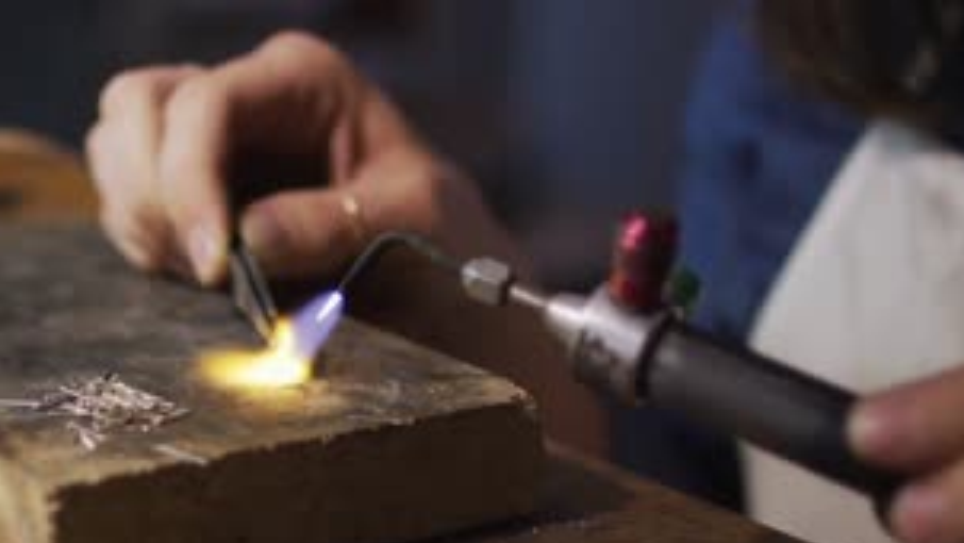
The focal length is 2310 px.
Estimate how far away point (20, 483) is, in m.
0.590
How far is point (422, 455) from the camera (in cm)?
63.1
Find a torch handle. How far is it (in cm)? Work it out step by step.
Pixel: (758, 404)
Edges: (652, 349), (898, 477)
Size in pixels = sqrt((898 - 652)^2 + (477 - 349)^2) = 277 px
Physical size ≈ 7.0 cm
Distance from the camera = focal length * physical size / size in pixels = 2310 * 7.0 / 277 = 58.4 cm
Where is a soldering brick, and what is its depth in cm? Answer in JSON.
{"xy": [180, 471], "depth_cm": 59.5}
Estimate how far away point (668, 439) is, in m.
0.929
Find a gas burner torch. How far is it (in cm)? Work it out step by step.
Pixel: (668, 349)
Edges: (387, 234), (898, 477)
Size in pixels = sqrt((898 - 387)^2 + (477 - 234)^2) = 566 px
Physical size ≈ 14.6 cm
Distance from the camera = focal length * physical size / size in pixels = 2310 * 14.6 / 566 = 59.6 cm
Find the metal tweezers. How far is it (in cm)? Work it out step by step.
Pixel: (250, 289)
Edges: (234, 237), (266, 340)
Size in pixels = sqrt((266 - 234)^2 + (340 - 237)^2) = 108 px
Physical size ≈ 3.4 cm
Distance from the camera = focal length * physical size / size in pixels = 2310 * 3.4 / 108 = 72.7 cm
